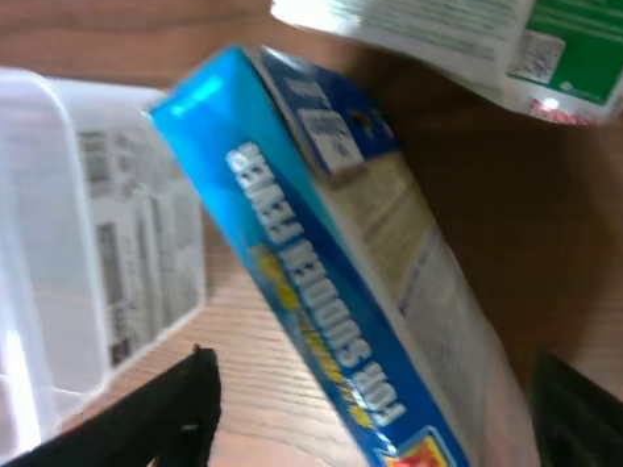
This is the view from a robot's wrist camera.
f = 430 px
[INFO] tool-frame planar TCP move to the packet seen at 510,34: Right by 5 cm, then up by 7 cm.
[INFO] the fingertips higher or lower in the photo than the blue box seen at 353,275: Lower.
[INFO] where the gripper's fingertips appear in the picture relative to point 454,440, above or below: Above.
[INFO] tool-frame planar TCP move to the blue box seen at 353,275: Left by 0 cm, then up by 3 cm.
